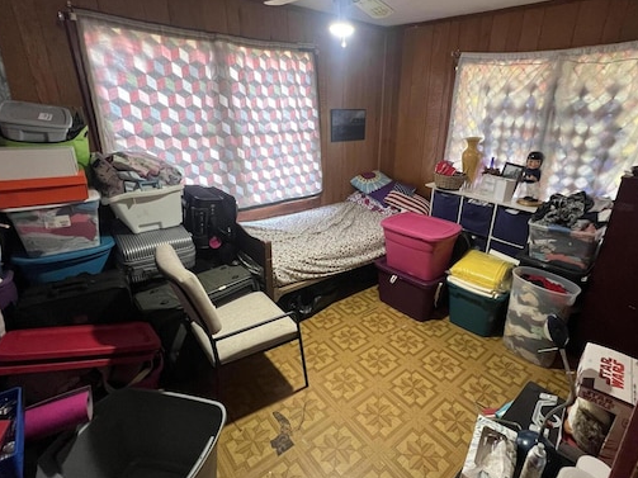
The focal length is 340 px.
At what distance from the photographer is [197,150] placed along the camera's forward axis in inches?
111

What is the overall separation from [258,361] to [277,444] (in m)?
0.64

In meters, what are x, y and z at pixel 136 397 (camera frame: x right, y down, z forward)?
(-0.81, 0.71, 1.63)

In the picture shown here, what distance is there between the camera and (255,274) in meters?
2.37

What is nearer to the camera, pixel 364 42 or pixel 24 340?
pixel 24 340

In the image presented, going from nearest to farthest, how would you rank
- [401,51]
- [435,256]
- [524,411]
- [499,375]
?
[524,411] < [499,375] < [435,256] < [401,51]

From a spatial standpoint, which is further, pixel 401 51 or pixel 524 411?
pixel 401 51

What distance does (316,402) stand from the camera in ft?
6.63

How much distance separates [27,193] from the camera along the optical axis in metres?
1.87

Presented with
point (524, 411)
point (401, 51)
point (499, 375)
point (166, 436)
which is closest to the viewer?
point (524, 411)

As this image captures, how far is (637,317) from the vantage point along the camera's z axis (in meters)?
1.84

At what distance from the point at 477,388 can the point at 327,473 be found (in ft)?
3.40

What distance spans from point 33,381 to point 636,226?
10.4 feet

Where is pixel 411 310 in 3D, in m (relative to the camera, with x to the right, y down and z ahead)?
(0.78, 0.58, 2.72)

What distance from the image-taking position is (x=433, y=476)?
1.59 meters

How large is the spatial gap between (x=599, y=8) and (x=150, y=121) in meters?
3.36

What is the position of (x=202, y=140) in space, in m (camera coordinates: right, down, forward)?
(-0.93, -0.82, 2.82)

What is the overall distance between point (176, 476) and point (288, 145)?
2622 millimetres

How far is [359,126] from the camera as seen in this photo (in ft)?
12.3

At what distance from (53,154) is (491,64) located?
10.8ft

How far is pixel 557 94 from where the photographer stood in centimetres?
245

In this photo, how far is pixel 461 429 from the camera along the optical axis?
1.80 m

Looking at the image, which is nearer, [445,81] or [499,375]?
[499,375]
